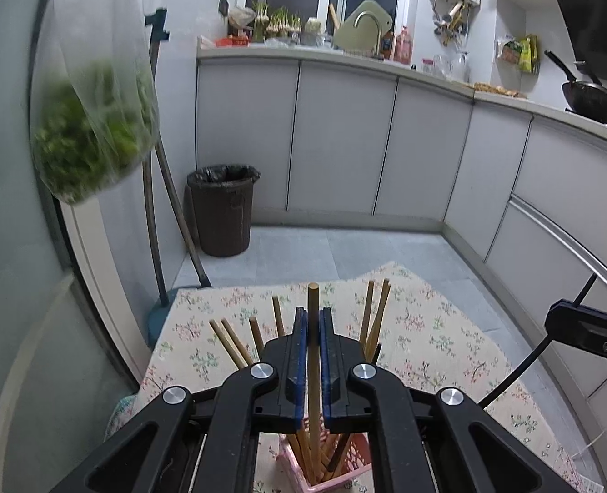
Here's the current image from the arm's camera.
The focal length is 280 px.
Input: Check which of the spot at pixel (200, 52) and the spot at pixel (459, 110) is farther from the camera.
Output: spot at pixel (459, 110)
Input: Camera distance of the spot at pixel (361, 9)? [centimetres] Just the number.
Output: 102.1
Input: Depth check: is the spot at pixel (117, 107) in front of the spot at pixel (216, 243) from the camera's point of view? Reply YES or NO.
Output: YES
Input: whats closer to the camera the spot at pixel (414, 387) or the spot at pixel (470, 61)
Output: spot at pixel (414, 387)
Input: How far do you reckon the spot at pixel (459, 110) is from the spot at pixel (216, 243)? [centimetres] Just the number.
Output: 120.6
